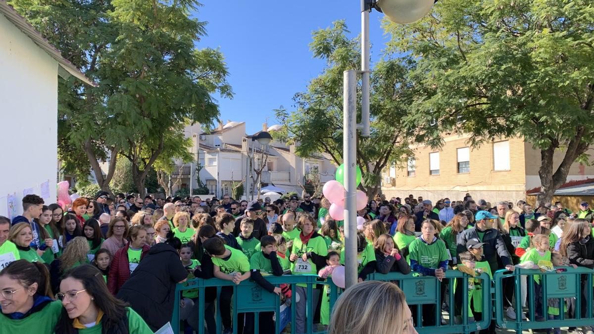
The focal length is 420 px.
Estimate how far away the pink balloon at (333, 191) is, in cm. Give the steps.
Edge pixels: (333, 180), (333, 202)
Real size ≈ 26.5 cm
Apparent size = 202 - 180 = 22 px
Distance = focal length * real size / apparent size = 420 * 26.5 / 22 = 505.9 cm
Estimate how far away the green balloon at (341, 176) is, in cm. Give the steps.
Edge pixels: (335, 175), (361, 175)
Real size ≈ 31.0 cm
Apparent size = 361 - 335 = 26 px
Distance = focal length * real size / apparent size = 420 * 31.0 / 26 = 500.8 cm
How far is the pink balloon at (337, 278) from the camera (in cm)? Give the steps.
Edge pixels: (340, 265), (340, 288)
Real size ≈ 24.9 cm
Apparent size = 288 - 265 = 23 px
Distance = focal length * real size / apparent size = 420 * 24.9 / 23 = 454.7 cm
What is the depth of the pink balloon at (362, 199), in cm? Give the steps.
Edge pixels: (358, 189), (358, 210)
Real size ≈ 30.0 cm
Apparent size = 210 - 189 = 21 px
Distance = focal length * real size / apparent size = 420 * 30.0 / 21 = 600.0 cm
